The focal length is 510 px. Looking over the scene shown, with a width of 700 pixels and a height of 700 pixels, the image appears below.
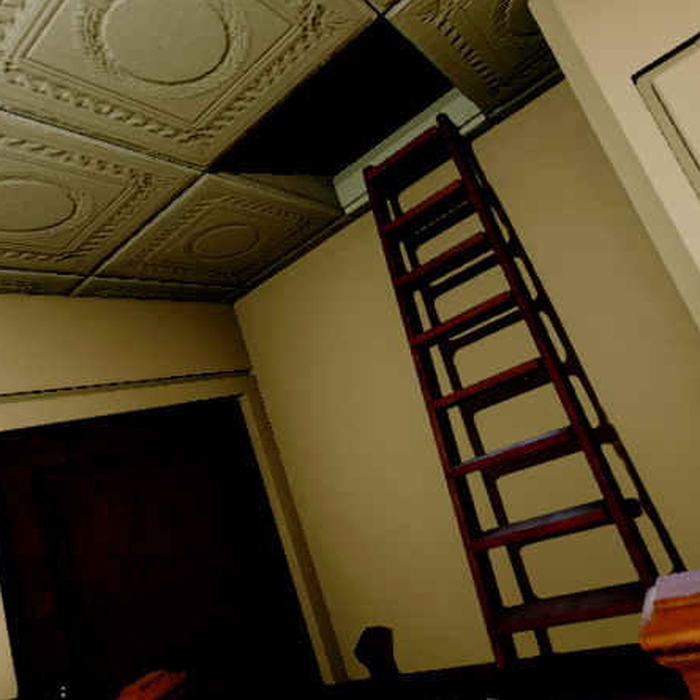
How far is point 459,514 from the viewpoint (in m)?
2.20

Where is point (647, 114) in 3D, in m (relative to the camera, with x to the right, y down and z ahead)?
(1.00, -0.79, 1.54)

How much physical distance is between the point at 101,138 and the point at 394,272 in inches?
52.7

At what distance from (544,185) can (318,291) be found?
5.18ft

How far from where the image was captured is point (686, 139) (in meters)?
1.48

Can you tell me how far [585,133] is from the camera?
232cm

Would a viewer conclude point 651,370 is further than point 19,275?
No

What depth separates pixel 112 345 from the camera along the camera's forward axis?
9.99ft

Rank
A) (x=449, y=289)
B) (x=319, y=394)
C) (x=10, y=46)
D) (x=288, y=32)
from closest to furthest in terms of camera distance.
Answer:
1. (x=10, y=46)
2. (x=288, y=32)
3. (x=449, y=289)
4. (x=319, y=394)

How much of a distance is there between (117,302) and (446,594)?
2547mm

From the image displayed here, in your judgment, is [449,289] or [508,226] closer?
[508,226]

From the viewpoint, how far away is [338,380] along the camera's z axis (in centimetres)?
330

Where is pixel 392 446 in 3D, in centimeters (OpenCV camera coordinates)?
(27, 57, 308)

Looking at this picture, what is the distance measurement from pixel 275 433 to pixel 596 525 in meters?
2.13

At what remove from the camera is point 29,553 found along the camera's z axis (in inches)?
97.9

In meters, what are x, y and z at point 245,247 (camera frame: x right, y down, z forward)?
(-0.60, -0.62, 3.06)

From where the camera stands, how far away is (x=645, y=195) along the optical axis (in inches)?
62.6

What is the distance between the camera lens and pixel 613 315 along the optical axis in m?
2.29

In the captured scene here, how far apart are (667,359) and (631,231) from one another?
0.62 m

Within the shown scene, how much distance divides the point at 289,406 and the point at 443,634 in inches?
65.3

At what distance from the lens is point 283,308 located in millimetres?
3564

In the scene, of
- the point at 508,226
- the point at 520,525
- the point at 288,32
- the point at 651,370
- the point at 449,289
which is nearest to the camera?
the point at 288,32

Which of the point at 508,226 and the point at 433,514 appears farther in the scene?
the point at 433,514
